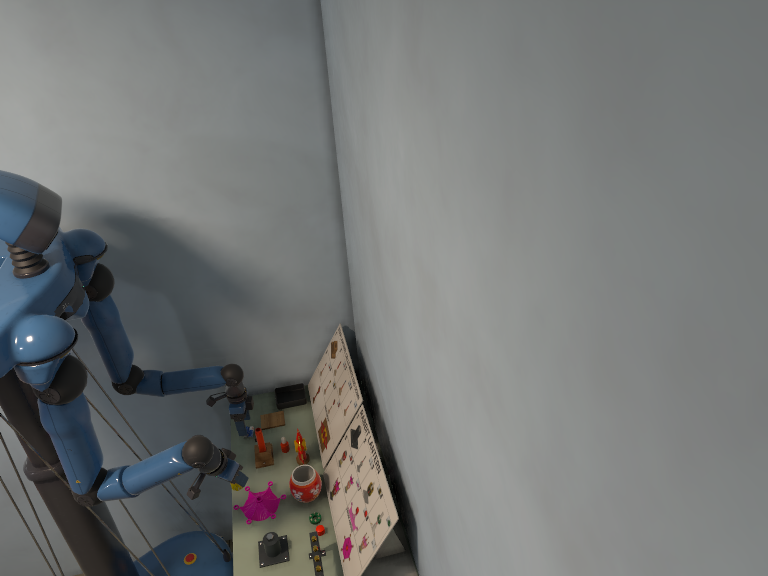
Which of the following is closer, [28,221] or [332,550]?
[28,221]

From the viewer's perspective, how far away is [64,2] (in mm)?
1532

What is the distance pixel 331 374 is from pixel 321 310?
23.0 centimetres

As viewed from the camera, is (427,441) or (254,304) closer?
(427,441)

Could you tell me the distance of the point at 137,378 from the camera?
1.909 m

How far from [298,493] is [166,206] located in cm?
95.7

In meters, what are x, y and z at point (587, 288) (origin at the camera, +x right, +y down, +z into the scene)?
(0.155, 0.000, 0.465)

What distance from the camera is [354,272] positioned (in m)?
1.963

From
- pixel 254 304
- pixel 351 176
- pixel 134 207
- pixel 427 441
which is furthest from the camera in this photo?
pixel 254 304

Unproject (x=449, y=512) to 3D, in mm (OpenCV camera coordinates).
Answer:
(120, 412, 1122)

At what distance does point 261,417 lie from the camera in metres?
2.192

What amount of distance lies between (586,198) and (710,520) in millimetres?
224

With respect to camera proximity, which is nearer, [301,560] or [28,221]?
[28,221]

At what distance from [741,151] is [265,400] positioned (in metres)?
2.134

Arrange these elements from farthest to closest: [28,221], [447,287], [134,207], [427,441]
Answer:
[134,207] → [28,221] → [427,441] → [447,287]

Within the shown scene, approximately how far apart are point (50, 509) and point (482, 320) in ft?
5.262

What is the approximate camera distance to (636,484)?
443 mm

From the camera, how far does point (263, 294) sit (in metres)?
2.096

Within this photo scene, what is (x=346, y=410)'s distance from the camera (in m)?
1.947

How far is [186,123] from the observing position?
5.736 feet

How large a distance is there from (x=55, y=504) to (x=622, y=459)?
1.776 m

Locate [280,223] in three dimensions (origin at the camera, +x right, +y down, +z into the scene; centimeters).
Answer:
(-33.4, -20.8, 197.4)

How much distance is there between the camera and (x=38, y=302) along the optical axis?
1.362 m
